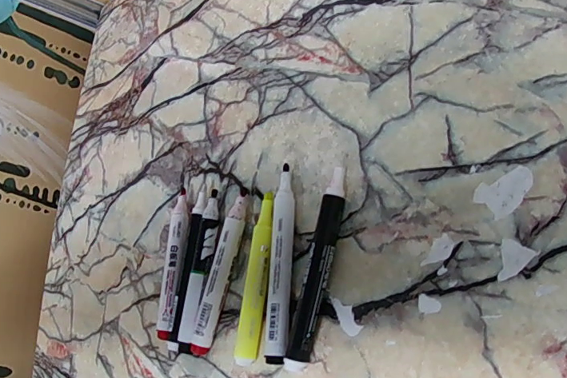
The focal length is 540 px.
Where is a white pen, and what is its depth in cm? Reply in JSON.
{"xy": [215, 288], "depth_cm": 39.9}
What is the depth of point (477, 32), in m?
0.278
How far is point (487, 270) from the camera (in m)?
0.249
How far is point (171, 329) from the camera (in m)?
0.426
